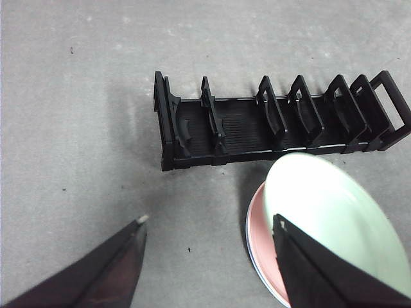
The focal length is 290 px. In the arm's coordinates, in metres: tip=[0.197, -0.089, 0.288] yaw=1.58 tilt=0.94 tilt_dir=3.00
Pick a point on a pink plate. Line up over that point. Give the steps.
Pink plate: at (256, 221)
Spot straight below the gripper: (167, 300)
Error right in the image: about 0.111 m
Error up in the image: about 0.093 m
Image right, in the arm's axes = (cos(yaw), sin(yaw)) = (cos(1.58), sin(1.58)) = (-0.009, 1.000)
Image up, in the arm's axes = (-sin(yaw), cos(yaw)) = (-1.000, -0.009)
Move = error right * image right + error up * image up = 0.111 * (-0.009, 1.000) + 0.093 * (-1.000, -0.009) = (-0.094, 0.110) m
New position = tip + move = (0.197, -0.089) + (-0.094, 0.110) = (0.103, 0.021) m
Distance to move = sqrt((-0.094)^2 + 0.110^2) = 0.145 m
Already lined up (within 0.02 m)? 0.145 >= 0.02, so no
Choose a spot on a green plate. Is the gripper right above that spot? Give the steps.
Green plate: at (327, 205)
Spot straight below the gripper: (167, 300)
Error right in the image: about 0.201 m
Error up in the image: about 0.109 m
Image right, in the arm's axes = (cos(yaw), sin(yaw)) = (cos(1.58), sin(1.58)) = (-0.009, 1.000)
Image up, in the arm's axes = (-sin(yaw), cos(yaw)) = (-1.000, -0.009)
Move = error right * image right + error up * image up = 0.201 * (-0.009, 1.000) + 0.109 * (-1.000, -0.009) = (-0.111, 0.200) m
New position = tip + move = (0.197, -0.089) + (-0.111, 0.200) = (0.086, 0.111) m
Distance to move = sqrt((-0.111)^2 + 0.200^2) = 0.229 m
Lined up (within 0.02 m)? 0.229 >= 0.02, so no
